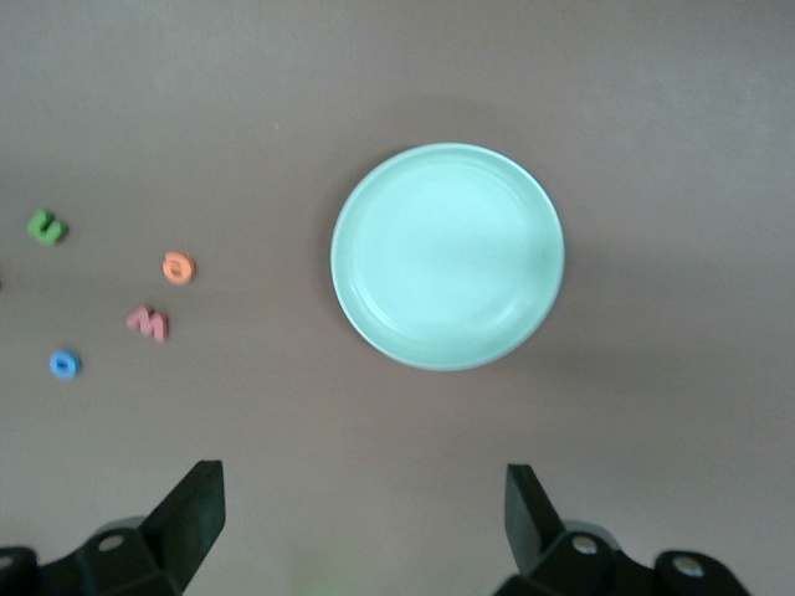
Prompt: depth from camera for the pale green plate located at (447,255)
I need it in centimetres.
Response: 43.0 centimetres

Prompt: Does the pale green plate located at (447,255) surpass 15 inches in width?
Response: nope

